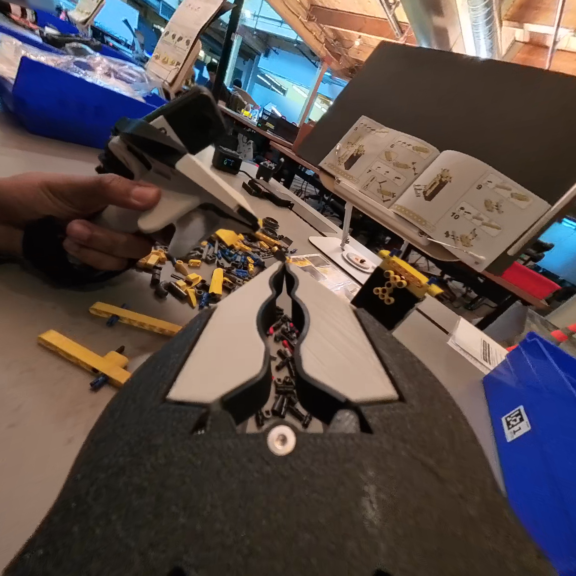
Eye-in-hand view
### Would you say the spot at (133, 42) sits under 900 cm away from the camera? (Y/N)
Y.

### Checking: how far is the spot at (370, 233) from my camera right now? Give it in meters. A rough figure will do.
Roughly 2.14 m.

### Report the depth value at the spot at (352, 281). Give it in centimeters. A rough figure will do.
Roughly 49 cm.

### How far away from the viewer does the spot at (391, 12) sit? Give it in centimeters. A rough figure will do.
Roughly 387 cm.

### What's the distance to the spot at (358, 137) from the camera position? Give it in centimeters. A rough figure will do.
Roughly 49 cm.

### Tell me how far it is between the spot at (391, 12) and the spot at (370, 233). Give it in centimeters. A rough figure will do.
Roughly 439 cm.

